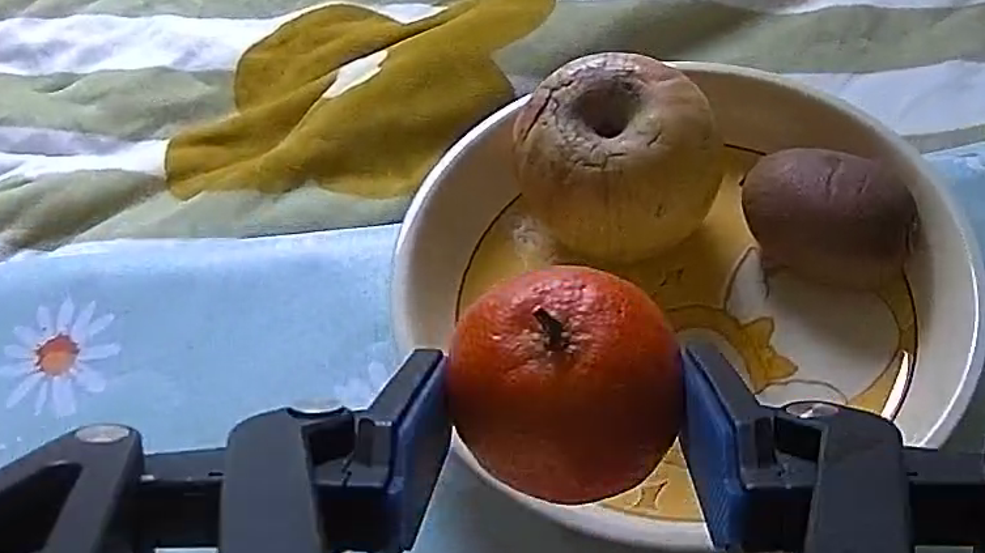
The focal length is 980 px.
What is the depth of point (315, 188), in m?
0.620
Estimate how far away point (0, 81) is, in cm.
74.2
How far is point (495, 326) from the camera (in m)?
0.134
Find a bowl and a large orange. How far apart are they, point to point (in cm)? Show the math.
Bowl: at (905, 351), depth ≈ 31.7 cm
Large orange: at (564, 374), depth ≈ 12.8 cm
Difference in the image plane ≈ 12.3 cm
Depth difference = 31.7 − 12.8 = 18.9 cm
Straight-line distance = √(difference in the image plane² + depth difference²) = √(12.3² + 18.9²) = 22.5 cm
